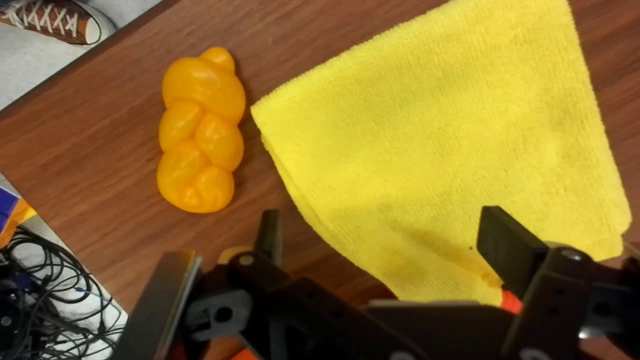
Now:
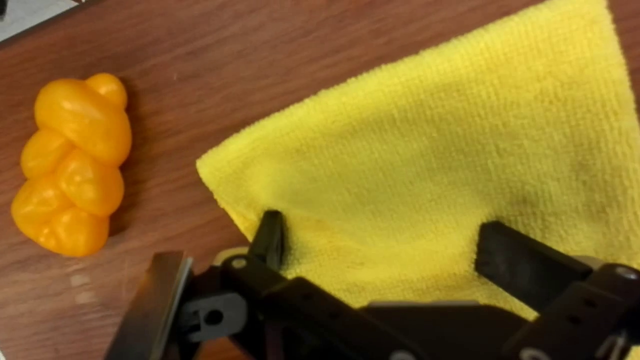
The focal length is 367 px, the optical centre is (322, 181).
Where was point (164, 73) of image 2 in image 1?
[260, 39]
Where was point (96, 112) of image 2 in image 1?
[219, 78]
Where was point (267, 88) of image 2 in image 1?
[348, 34]
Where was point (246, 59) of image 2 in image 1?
[328, 13]
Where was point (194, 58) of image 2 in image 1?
[284, 21]
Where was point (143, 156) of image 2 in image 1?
[249, 115]
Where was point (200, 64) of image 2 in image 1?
[290, 25]
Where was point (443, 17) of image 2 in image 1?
out of view
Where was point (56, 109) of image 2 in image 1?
[188, 81]
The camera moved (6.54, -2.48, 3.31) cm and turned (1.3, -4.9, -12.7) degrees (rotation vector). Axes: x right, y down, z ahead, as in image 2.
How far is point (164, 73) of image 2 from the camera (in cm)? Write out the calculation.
Match in image 1: (260, 39)
Lens distortion: small
Corrected for the turn = (260, 39) rotated by (-1.3, 4.9, 12.7) degrees = (323, 43)
Shift in x = 323 − 164 = 159 px
Pixels from centre = 323 − 322 = 1 px
Depth = (focal length × move right − pixels from centre × move ahead) / shift = (367 × 6.54 − 1 × 3.31) / 159 = (2400.18 − 3.31) / 159 = 2396.87 / 159 = 15.1 cm
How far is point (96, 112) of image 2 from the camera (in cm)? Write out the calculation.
Match in image 1: (219, 78)
Lens distortion: small
Corrected for the turn = (219, 78) rotated by (-1.3, 4.9, 12.7) degrees = (276, 72)
Shift in x = 276 − 96 = 180 px
Pixels from centre = 276 − 322 = -46 px
Depth = (focal length × move right − pixels from centre × move ahead) / shift = (367 × 6.54 − (-46) × 3.31) / 180 = (2400.18 − (-152.26)) / 180 = 2552.44 / 180 = 14.2 cm
